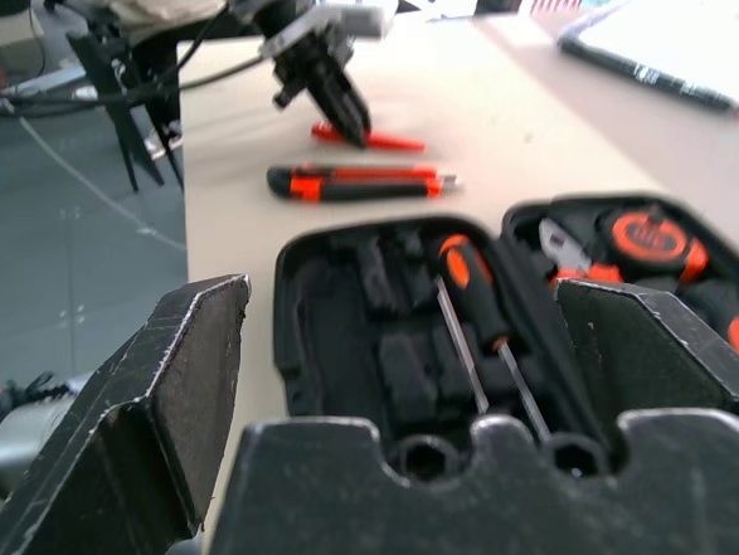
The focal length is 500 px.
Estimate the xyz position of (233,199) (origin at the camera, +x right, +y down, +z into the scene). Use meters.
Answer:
(-0.106, -0.061, 0.392)

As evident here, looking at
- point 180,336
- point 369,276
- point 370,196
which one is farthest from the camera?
point 370,196

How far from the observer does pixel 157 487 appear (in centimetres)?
6.3

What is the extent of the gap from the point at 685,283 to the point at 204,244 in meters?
0.314

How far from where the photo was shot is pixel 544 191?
40.1cm

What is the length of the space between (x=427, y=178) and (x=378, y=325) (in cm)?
15.5

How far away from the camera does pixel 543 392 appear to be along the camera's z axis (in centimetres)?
25.0

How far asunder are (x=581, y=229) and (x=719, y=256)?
8.3 centimetres

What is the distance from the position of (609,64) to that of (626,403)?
1.968 ft

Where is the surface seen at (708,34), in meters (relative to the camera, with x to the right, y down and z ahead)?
(0.389, -0.279, 0.571)

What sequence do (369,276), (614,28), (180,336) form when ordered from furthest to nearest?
(614,28)
(369,276)
(180,336)

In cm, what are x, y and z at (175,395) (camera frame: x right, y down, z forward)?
(-2.4, 1.5, 6.3)

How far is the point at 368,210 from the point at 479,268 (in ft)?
0.377

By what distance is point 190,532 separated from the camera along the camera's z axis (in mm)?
68

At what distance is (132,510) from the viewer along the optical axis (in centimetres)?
5.8

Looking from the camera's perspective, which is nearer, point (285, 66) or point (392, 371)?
point (392, 371)

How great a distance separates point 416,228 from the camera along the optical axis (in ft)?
1.086

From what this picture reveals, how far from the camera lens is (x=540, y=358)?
261 millimetres

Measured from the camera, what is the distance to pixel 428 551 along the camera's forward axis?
0.039m

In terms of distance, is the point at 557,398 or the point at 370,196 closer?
the point at 557,398

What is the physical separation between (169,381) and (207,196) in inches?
14.06

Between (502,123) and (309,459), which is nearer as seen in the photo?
(309,459)

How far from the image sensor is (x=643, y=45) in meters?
0.567
